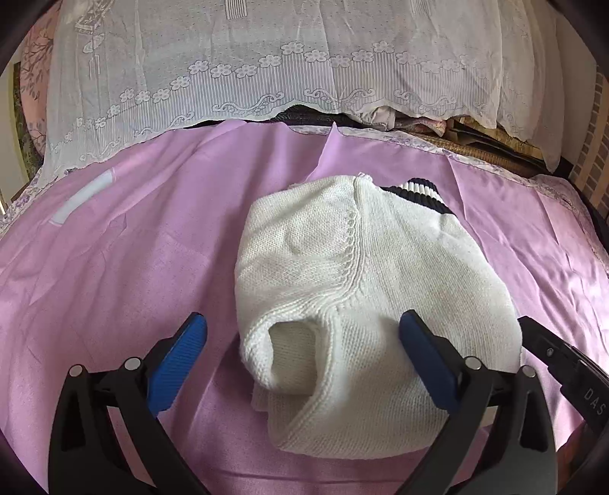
What is the depth value of the smooth purple bedsheet @ (126, 243)? If something is missing from the image, reply "missing". 19.0 cm
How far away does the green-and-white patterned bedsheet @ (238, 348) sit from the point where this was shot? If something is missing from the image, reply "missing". missing
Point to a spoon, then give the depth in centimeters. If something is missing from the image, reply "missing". missing
